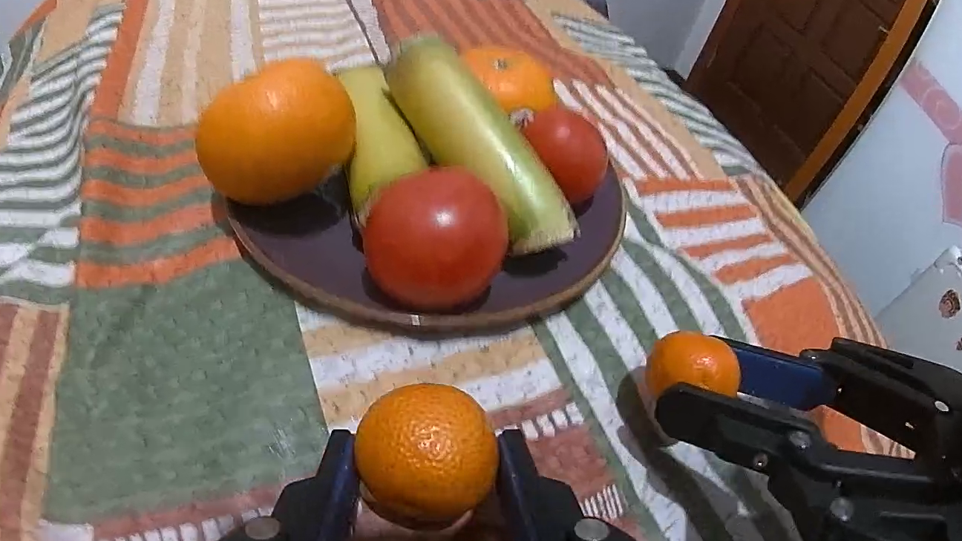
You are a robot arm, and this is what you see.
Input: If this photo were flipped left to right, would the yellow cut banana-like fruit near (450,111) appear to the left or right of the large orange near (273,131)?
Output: left
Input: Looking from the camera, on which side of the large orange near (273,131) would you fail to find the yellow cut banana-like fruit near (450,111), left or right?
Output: left
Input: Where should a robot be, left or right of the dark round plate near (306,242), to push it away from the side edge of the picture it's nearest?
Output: left
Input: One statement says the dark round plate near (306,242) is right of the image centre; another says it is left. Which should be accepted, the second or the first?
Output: the second
